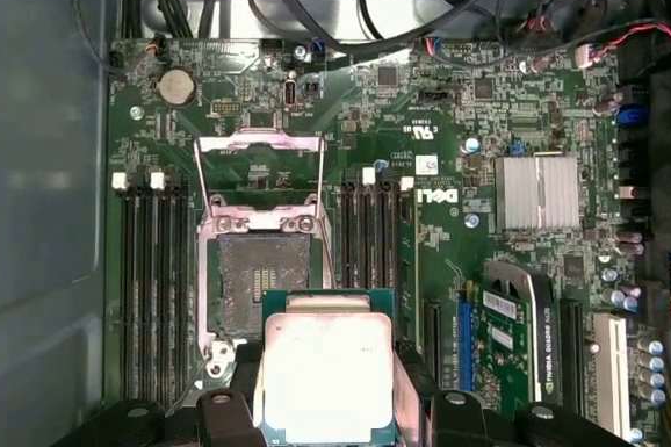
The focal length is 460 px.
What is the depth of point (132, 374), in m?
0.256
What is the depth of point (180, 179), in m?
0.253
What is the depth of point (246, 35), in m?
0.285
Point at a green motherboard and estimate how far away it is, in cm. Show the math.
Pixel: (413, 157)
Endpoints: (107, 219), (614, 236)
Size in pixels = sqrt((614 - 107)^2 + (236 - 219)^2) = 507 px
Physical size: about 29.7 cm
Depth = focal length * physical size / size in pixels = 460 * 29.7 / 507 = 26.9 cm
